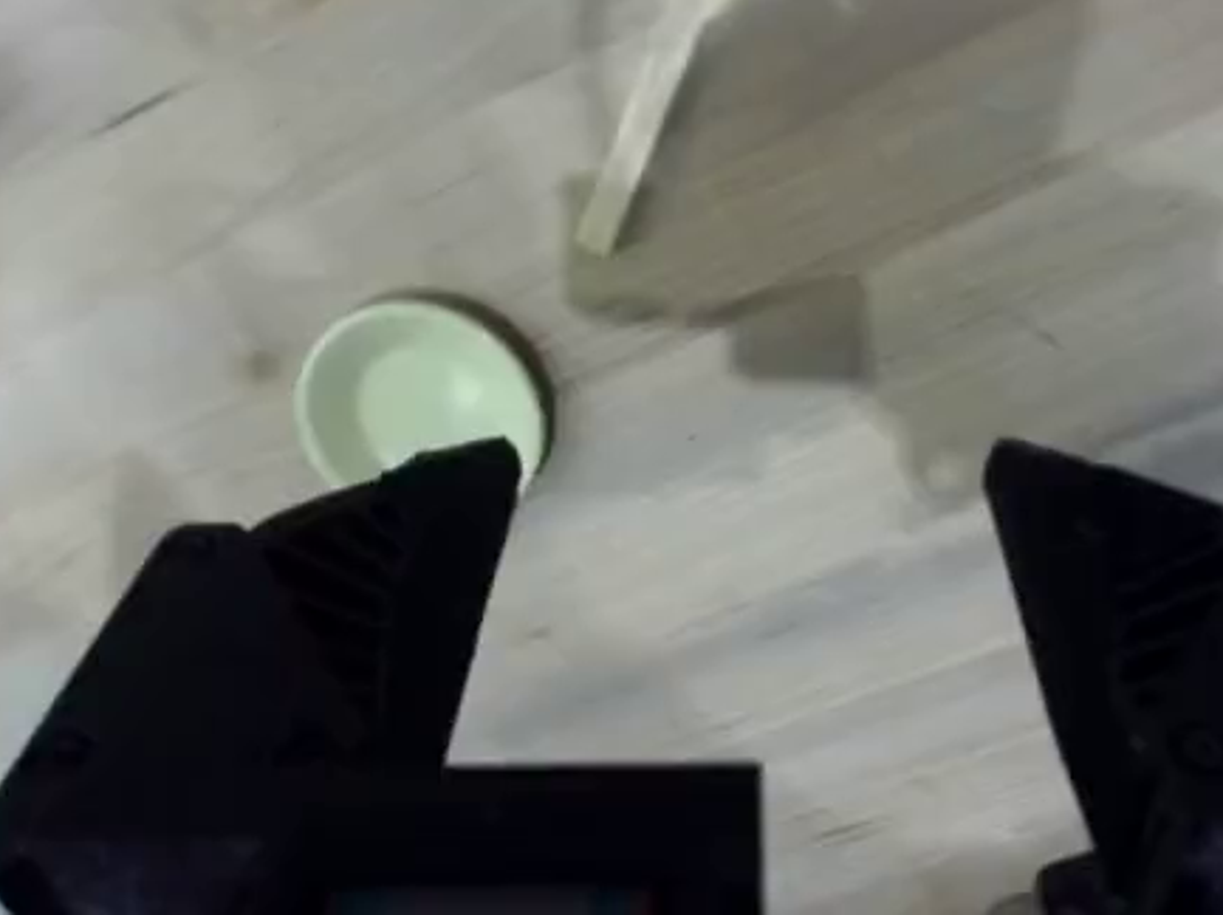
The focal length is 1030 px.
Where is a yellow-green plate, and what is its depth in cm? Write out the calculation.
Location: (416, 388)
Endpoints: (295, 385), (549, 393)
Size in pixels = √((549 − 295)² + (393 − 385)²) = 254 px
Real size ≈ 8.1 cm
Distance = focal length × real size / size in pixels = 1030 × 8.1 / 254 = 32.8 cm
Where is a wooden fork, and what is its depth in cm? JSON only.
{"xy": [679, 52], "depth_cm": 29.1}
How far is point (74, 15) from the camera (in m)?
0.304
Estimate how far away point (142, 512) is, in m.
0.361
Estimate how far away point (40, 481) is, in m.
0.360
